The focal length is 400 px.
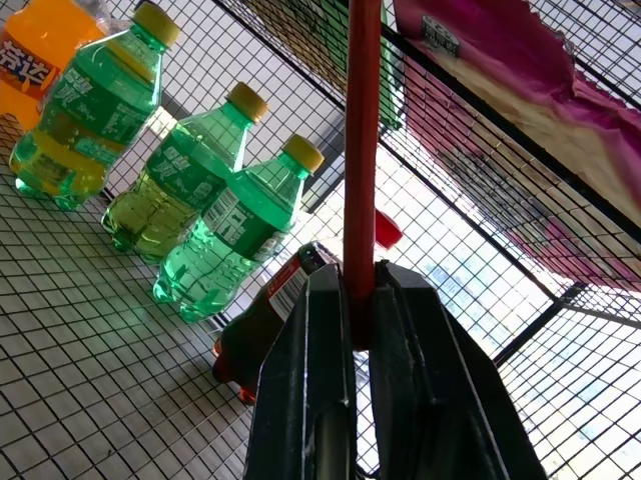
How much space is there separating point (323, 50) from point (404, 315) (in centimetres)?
22.1

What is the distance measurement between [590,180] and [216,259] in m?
0.230

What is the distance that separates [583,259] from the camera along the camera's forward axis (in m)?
0.180

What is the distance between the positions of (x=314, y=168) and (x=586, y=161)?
7.84 inches

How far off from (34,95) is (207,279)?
8.59 inches

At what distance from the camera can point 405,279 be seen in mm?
85

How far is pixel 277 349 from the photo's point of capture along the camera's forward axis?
7.0 cm

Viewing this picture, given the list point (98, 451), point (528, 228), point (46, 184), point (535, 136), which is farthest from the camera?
point (46, 184)

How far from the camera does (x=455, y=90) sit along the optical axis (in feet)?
0.442

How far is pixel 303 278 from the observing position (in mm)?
250

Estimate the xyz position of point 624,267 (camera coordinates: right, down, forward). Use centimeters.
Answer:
(11.5, 1.1, 14.6)

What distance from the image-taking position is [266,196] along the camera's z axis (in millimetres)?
281

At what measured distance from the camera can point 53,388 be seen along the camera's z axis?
179mm

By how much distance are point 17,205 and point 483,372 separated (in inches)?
12.14

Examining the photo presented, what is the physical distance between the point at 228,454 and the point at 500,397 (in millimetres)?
209

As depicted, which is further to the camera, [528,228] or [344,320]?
[528,228]

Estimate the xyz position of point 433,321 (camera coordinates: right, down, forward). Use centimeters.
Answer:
(2.1, 1.5, 7.1)

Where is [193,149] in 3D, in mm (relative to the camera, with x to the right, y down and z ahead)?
(-89, -65, 291)

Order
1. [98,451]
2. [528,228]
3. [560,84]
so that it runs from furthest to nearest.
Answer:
[528,228], [98,451], [560,84]

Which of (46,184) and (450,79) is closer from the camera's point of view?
(450,79)

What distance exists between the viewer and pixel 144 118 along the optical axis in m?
0.288

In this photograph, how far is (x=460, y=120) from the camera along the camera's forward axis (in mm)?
170

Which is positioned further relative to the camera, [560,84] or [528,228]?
[528,228]
